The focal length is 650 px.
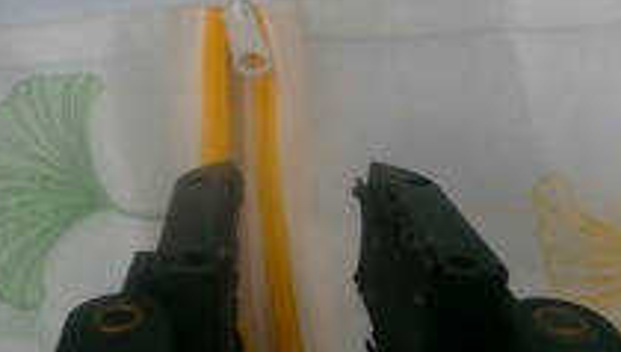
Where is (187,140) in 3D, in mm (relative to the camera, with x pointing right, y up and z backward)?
(-29, 8, -150)

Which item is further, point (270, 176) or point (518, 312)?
point (270, 176)

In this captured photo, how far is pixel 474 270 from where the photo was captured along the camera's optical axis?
0.076 m

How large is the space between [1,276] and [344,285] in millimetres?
76

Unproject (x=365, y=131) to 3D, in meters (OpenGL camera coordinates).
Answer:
(0.013, 0.011, -0.158)

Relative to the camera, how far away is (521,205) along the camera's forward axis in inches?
6.15

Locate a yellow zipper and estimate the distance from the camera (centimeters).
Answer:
(261, 176), 14.9 centimeters

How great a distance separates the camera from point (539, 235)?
0.154 metres

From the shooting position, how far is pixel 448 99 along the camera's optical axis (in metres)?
0.164

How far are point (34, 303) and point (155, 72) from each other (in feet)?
0.202

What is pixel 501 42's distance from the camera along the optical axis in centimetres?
17.2

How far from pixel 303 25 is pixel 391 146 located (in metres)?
0.039

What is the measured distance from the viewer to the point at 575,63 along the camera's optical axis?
17.2cm

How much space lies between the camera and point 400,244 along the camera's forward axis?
3.47 inches

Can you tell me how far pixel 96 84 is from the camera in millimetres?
153

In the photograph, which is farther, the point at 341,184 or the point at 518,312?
the point at 341,184
